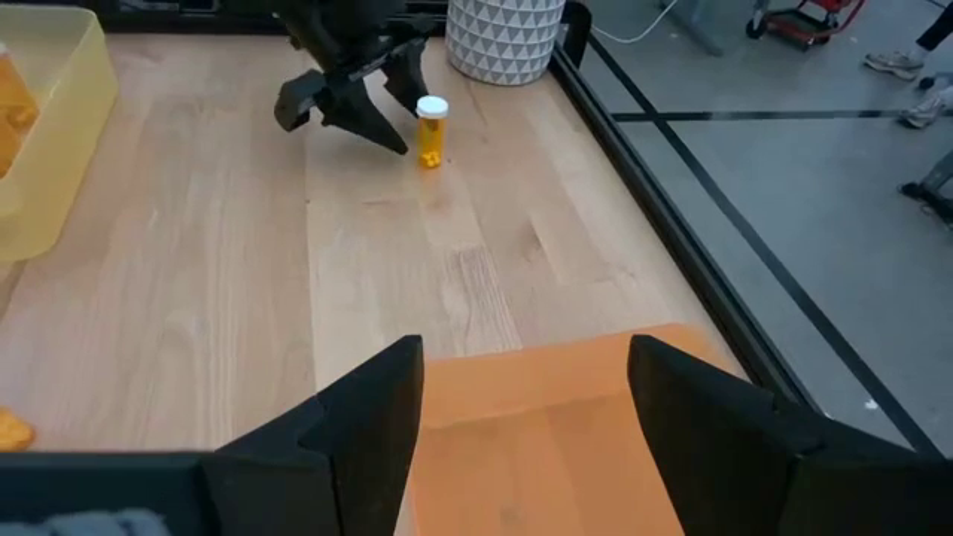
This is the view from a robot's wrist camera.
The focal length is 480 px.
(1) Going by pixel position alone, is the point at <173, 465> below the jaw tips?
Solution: Yes
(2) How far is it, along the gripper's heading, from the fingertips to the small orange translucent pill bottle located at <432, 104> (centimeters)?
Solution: 34.0 centimeters
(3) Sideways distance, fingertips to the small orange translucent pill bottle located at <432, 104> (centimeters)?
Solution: Left: 5.1 centimeters
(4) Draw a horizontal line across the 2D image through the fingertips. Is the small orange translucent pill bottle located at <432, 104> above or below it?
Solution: Above
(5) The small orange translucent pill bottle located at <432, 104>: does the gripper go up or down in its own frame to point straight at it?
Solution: Up
